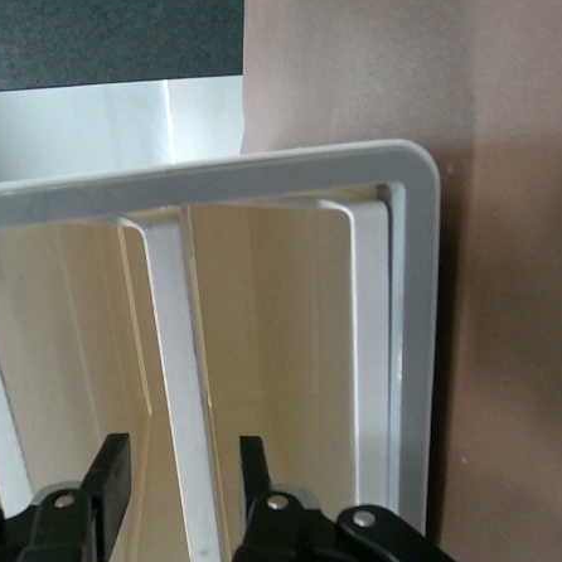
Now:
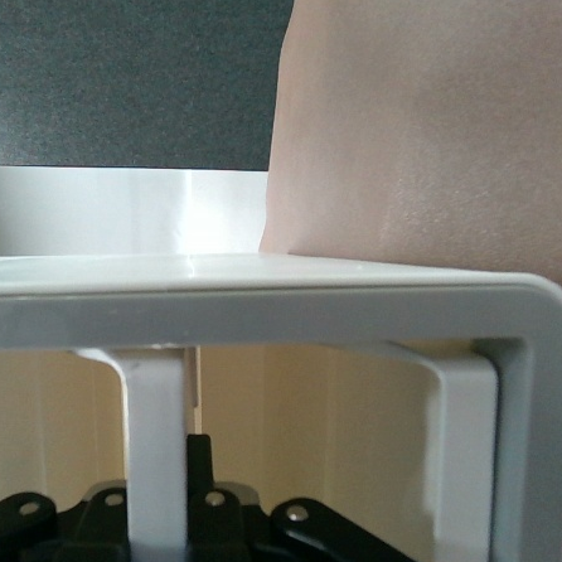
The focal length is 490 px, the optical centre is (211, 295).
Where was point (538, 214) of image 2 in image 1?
[425, 98]
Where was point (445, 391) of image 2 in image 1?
[353, 225]
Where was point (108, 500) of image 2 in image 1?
on the gripper
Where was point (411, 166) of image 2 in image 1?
[350, 65]
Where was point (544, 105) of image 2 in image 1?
[427, 13]
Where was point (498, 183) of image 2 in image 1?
[403, 76]
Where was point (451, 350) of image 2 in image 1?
[357, 198]
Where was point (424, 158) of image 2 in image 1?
[358, 57]
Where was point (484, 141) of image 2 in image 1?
[395, 42]
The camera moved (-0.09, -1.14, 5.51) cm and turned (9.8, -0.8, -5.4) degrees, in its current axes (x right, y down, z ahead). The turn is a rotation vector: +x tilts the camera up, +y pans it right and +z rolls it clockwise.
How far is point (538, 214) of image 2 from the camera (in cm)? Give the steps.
In image 1: (425, 98)
Lens distortion: small
Corrected for the turn = (425, 98) rotated by (-9.8, 0.8, 5.4) degrees = (436, 209)
Parallax in x = 436 - 538 = -102 px
Pixels from centre = 436 - 211 = 225 px
Depth = (focal length · move right - pixels from centre · move ahead) / parallax = (490 · (-0.09) - 225 · 5.51) / (-102) = (-44.1 - 1239.75) / (-102) = -1283.85 / (-102) = 12.6 cm
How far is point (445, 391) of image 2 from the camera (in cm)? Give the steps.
In image 1: (353, 225)
Lens distortion: small
Corrected for the turn = (353, 225) rotated by (-9.8, 0.8, 5.4) degrees = (361, 323)
Parallax in x = 361 - 445 = -84 px
Pixels from centre = 361 - 211 = 150 px
Depth = (focal length · move right - pixels from centre · move ahead) / parallax = (490 · (-0.09) - 150 · 5.51) / (-84) = (-44.1 - 826.5) / (-84) = -870.6 / (-84) = 10.4 cm
